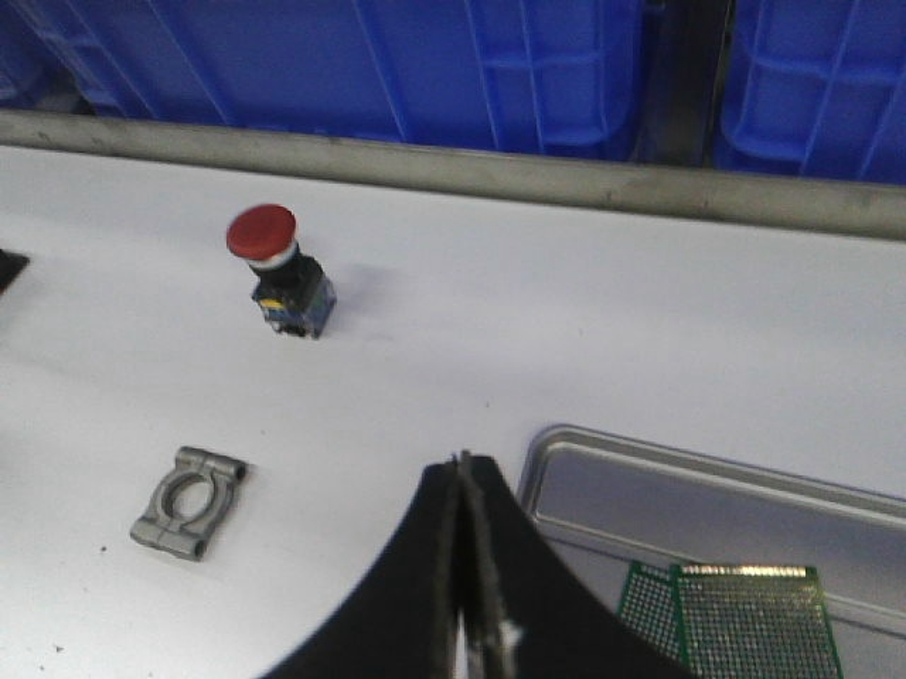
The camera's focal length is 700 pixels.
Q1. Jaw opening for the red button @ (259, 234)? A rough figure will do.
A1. It measures about 37 millimetres.

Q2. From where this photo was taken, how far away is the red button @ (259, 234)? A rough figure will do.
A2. That's 370 millimetres.

